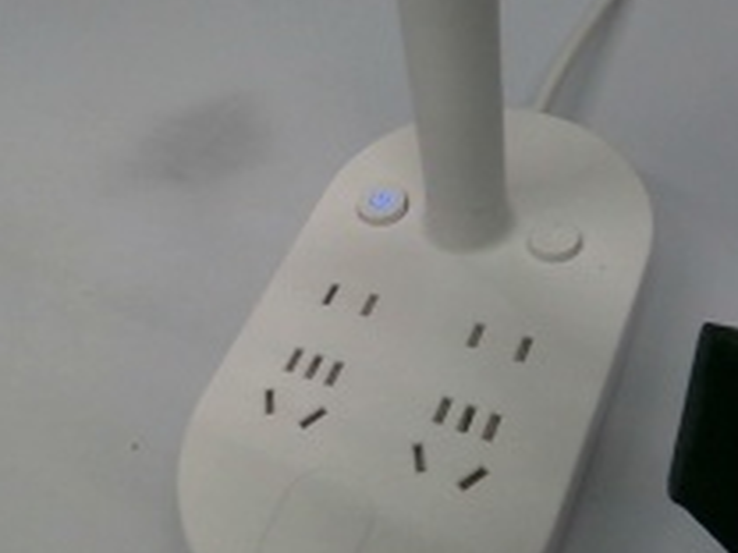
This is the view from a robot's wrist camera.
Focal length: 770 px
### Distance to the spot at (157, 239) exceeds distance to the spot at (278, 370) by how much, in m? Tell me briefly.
Roughly 0.079 metres.

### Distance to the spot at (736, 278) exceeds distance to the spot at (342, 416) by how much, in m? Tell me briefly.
Roughly 0.044 metres.

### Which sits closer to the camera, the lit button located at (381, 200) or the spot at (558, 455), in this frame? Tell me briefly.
Pretty sure it's the spot at (558, 455).

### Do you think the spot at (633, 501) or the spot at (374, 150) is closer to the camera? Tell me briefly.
That would be the spot at (633, 501).

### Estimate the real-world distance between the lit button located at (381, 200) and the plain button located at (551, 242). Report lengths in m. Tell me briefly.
About 0.052 metres apart.

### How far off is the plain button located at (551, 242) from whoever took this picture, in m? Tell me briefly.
Roughly 0.227 metres from the viewpoint.

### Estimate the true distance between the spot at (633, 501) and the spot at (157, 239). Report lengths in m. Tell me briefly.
About 0.187 metres apart.

